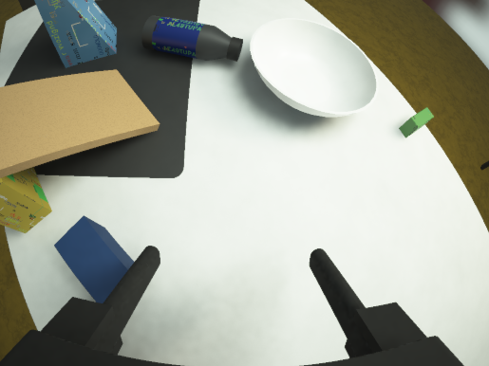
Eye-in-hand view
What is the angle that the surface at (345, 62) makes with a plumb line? 38°.
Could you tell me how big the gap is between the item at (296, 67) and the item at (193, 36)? 14 millimetres.
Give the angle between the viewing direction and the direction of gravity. 22°.
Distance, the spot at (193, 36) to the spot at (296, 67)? 144 millimetres.
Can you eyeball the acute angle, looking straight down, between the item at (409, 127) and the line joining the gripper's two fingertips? 30°.
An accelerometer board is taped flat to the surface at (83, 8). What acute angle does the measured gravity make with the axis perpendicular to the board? 69°.
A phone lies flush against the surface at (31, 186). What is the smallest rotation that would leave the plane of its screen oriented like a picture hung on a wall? 0°.
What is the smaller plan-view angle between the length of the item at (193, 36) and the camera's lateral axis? 14°.
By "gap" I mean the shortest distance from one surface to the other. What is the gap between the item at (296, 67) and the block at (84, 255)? 208 millimetres.
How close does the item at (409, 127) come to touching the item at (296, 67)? 70 millimetres.
